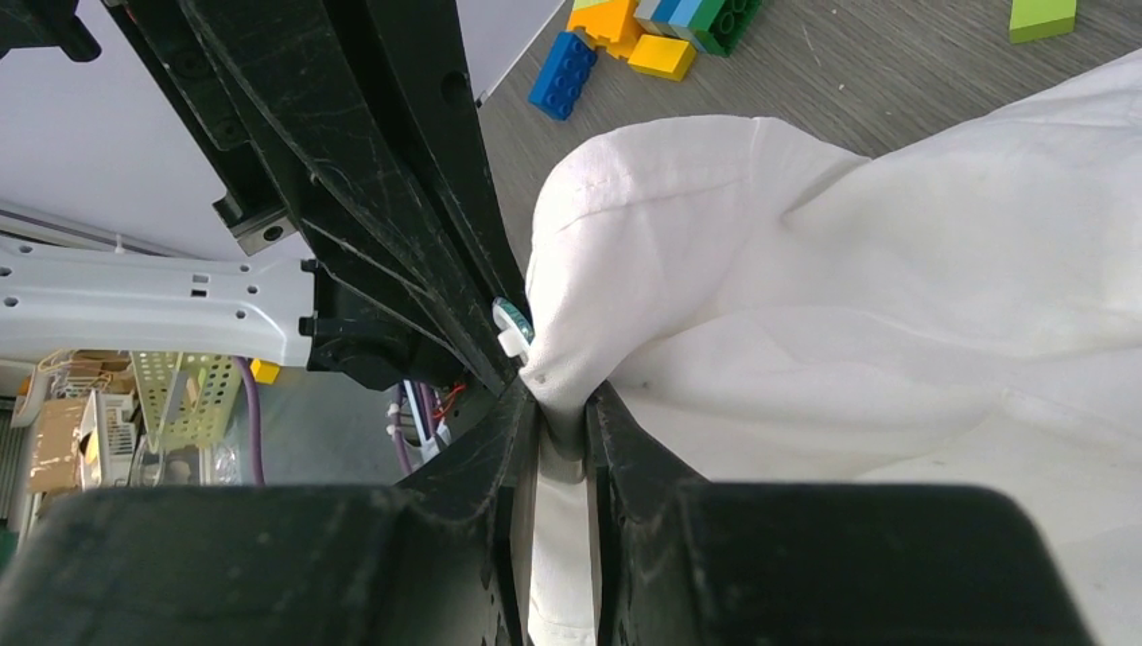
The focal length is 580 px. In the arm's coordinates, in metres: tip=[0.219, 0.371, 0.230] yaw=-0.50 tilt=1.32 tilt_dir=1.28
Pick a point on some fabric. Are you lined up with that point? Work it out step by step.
Fabric: pixel (850, 316)
Where the gripper would land if lowered straight down: (822, 472)
Offset right in the picture ≈ 0.045 m
Offset up in the picture ≈ 0.050 m
Picture right, in the arm's axes = (cos(yaw), sin(yaw)) = (cos(-0.50), sin(-0.50)) = (0.878, -0.479)
Picture up, in the arm's axes = (-sin(yaw), cos(yaw)) = (0.479, 0.878)
Move = offset right · picture right + offset up · picture up = 0.045 · (0.878, -0.479) + 0.050 · (0.479, 0.878) = (0.063, 0.022) m
New position = tip + move = (0.219, 0.371) + (0.063, 0.022) = (0.282, 0.393) m
Distance to move = √(0.063² + 0.022²) = 0.067 m
Lined up (within 0.02 m)? 0.067 ≥ 0.02, so no
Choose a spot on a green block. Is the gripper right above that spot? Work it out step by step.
Green block: pixel (1033, 30)
Where the gripper would land if lowered straight down: (822, 472)
Offset right in the picture ≈ 0.137 m
Offset up in the picture ≈ 0.200 m
Picture right, in the arm's axes = (cos(yaw), sin(yaw)) = (cos(-0.50), sin(-0.50)) = (0.878, -0.479)
Picture up, in the arm's axes = (-sin(yaw), cos(yaw)) = (0.479, 0.878)
Move = offset right · picture right + offset up · picture up = 0.137 · (0.878, -0.479) + 0.200 · (0.479, 0.878) = (0.216, 0.110) m
New position = tip + move = (0.219, 0.371) + (0.216, 0.110) = (0.435, 0.481) m
Distance to move = √(0.216² + 0.110²) = 0.242 m
Lined up (within 0.02 m)? 0.242 ≥ 0.02, so no
